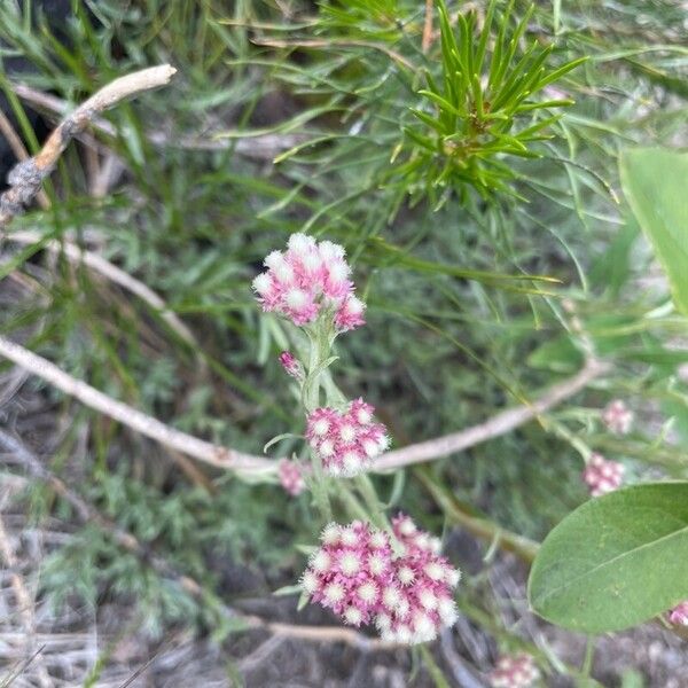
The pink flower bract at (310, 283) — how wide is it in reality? 22 mm
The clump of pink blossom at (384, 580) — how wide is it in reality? 32 mm
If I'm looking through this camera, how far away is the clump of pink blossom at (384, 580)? 265 mm
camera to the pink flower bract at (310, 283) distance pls 255 mm
